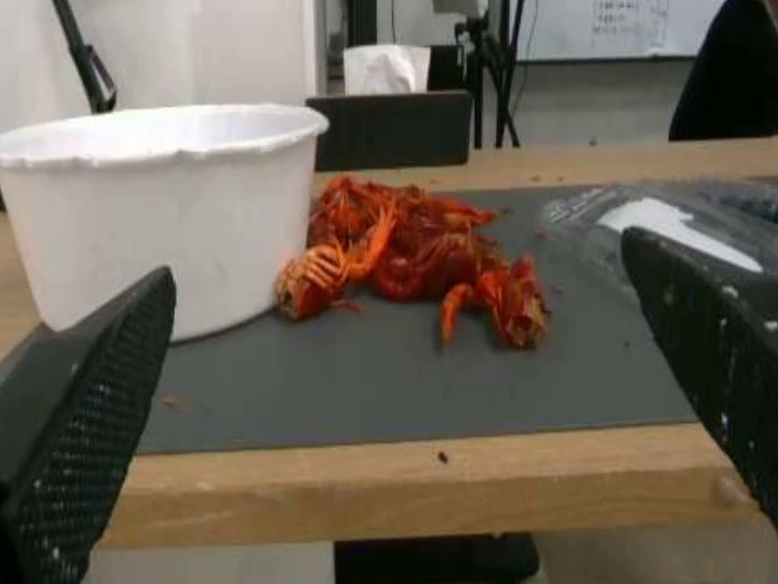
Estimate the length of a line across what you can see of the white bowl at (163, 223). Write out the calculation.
True size ~ 17.9 cm
Edges: (14, 233), (307, 215)
Size in the image = sqrt((307 - 14)**2 + (233 - 215)**2) = 294 px
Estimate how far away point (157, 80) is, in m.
0.84
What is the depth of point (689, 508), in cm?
22.5
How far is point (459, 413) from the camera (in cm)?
25.9
